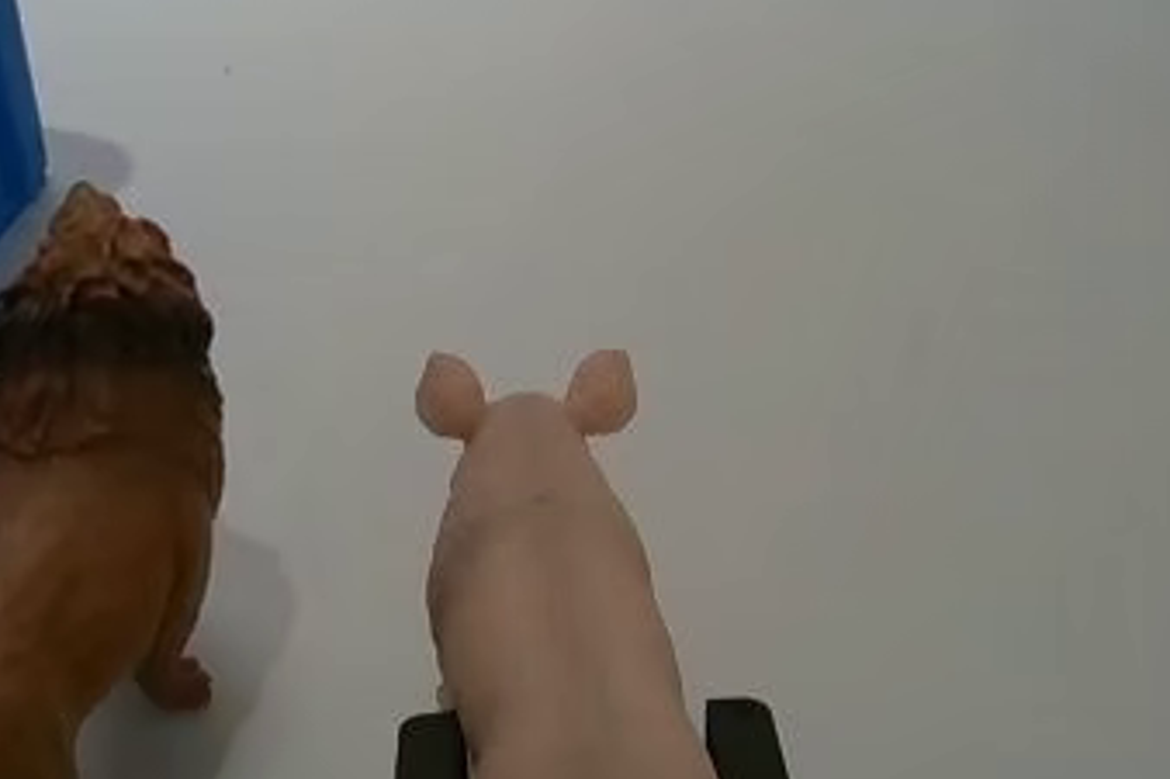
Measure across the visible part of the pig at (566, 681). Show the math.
Actual size ≈ 2.8 cm
Edge pixels: (444, 699), (677, 665)
Size in the image = √((677 - 444)² + (699 - 665)²) = 235 px
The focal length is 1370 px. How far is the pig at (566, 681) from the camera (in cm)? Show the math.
Distance = focal length × actual size / size in the image = 1370 × 2.8 / 235 = 16.3 cm
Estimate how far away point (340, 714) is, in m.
0.208
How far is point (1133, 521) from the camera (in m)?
0.246
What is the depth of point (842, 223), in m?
0.310
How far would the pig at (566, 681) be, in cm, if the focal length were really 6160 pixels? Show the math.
Distance = focal length × actual size / size in the image = 6160 × 2.8 / 235 = 73.4 cm
